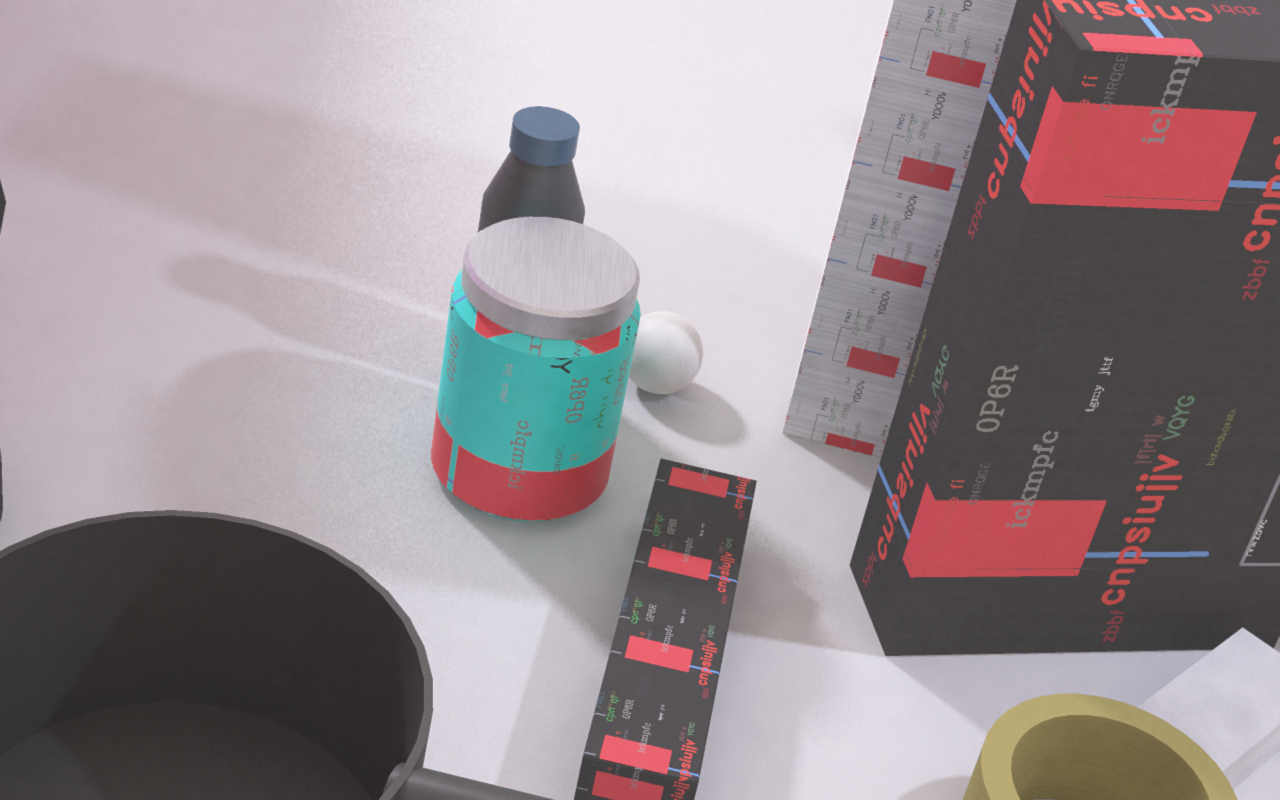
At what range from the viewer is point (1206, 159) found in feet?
2.417

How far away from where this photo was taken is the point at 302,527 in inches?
34.40

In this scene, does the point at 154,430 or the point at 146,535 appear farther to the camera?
the point at 154,430

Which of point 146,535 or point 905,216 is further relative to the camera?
point 905,216

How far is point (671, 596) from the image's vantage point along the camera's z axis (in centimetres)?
82.0

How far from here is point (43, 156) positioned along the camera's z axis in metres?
1.073

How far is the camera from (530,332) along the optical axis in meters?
0.837

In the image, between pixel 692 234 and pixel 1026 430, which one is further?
pixel 692 234

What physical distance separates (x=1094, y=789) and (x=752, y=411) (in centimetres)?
26.7

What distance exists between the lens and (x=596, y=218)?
3.649 ft

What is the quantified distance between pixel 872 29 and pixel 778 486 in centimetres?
50.7

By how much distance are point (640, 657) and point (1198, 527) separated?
0.247m

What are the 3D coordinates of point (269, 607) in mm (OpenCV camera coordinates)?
(-135, 76, 747)

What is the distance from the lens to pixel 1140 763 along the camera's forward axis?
0.794 meters

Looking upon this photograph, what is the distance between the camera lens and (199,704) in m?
0.778

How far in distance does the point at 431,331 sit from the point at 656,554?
8.65 inches

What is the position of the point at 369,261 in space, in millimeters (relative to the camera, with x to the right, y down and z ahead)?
(-138, -71, 1044)

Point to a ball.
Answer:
[665,353]
